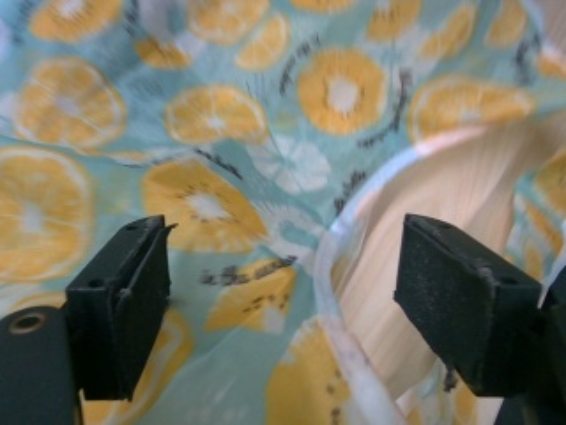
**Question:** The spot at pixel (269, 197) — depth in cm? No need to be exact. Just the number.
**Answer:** 20

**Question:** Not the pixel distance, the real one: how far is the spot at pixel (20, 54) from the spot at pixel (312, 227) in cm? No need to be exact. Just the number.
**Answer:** 19

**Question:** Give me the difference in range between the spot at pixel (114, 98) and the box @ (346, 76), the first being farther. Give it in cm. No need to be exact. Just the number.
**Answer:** not visible

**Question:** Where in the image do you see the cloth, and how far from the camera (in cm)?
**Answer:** (57, 177), 18 cm

